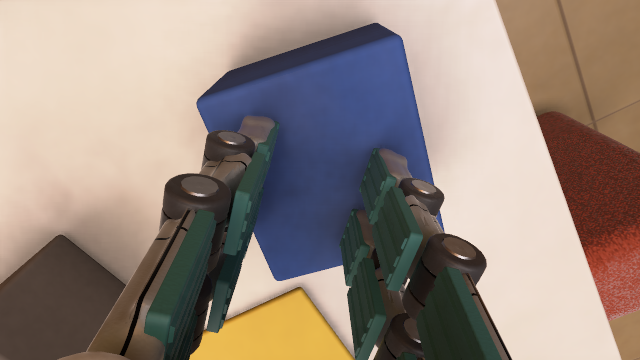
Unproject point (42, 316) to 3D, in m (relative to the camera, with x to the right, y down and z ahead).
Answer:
(-0.140, 0.069, 0.206)

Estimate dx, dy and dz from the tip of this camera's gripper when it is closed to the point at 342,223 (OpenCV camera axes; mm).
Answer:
(13, 7, 26)

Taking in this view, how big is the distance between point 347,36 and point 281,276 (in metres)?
0.111

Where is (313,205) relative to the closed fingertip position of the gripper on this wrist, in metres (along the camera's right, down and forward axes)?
(0.001, -0.001, 0.023)

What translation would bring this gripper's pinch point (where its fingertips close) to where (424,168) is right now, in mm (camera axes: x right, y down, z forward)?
(45, -16, 16)

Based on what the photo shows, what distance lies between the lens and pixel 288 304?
263 mm

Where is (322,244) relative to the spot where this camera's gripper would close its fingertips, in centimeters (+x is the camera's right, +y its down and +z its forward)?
(0.4, 1.7, 3.1)

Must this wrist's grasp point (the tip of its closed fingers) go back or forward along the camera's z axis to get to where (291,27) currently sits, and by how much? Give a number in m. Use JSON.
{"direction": "forward", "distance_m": 0.049}

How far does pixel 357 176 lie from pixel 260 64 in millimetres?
69

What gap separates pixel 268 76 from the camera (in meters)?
0.150

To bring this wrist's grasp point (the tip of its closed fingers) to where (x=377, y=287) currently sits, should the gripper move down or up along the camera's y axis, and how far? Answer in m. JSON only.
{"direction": "down", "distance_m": 0.022}

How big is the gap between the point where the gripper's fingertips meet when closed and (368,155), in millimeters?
34

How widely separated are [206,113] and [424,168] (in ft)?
0.287

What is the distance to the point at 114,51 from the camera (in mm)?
202

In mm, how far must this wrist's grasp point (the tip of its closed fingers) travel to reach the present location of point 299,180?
22

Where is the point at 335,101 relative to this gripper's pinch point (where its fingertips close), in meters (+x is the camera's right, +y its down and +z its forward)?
(0.009, -0.041, 0.004)

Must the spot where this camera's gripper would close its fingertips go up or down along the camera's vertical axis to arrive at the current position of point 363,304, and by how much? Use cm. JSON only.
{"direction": "down", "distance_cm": 2.6}

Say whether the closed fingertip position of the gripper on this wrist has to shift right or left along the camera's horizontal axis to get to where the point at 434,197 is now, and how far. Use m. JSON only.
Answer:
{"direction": "right", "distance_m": 0.039}

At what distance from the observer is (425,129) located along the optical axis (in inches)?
8.64

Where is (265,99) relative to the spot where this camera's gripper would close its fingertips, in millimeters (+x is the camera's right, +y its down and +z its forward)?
(-17, -41, 4)
